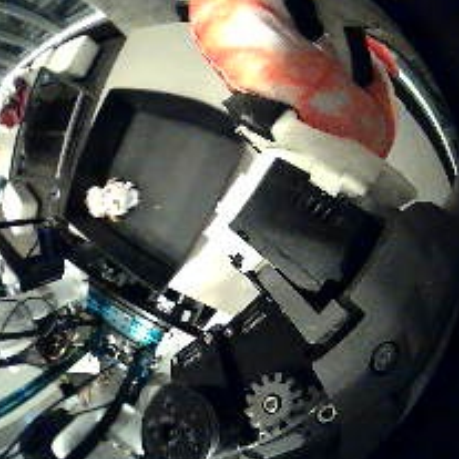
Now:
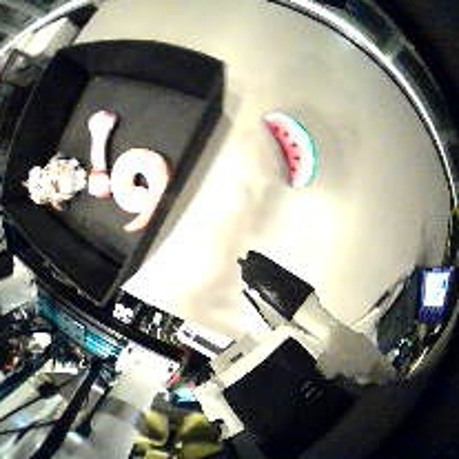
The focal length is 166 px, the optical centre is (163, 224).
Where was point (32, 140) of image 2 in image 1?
[89, 165]
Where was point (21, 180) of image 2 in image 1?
[82, 198]
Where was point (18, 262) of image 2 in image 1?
[70, 265]
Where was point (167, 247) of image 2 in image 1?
[205, 252]
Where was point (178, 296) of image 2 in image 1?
[212, 289]
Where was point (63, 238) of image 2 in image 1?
[121, 244]
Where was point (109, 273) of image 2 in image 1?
[161, 272]
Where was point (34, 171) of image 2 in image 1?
[93, 191]
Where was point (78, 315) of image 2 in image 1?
[127, 307]
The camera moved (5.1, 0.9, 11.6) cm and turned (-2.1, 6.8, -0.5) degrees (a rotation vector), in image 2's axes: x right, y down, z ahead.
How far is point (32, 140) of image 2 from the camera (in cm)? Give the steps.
Match in image 1: (89, 165)
Lens distortion: too large to triangulate
Estimated depth ≈ 31.2 cm
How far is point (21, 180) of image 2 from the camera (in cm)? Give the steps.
Match in image 1: (82, 198)
Lens distortion: too large to triangulate
Estimated depth ≈ 34.0 cm
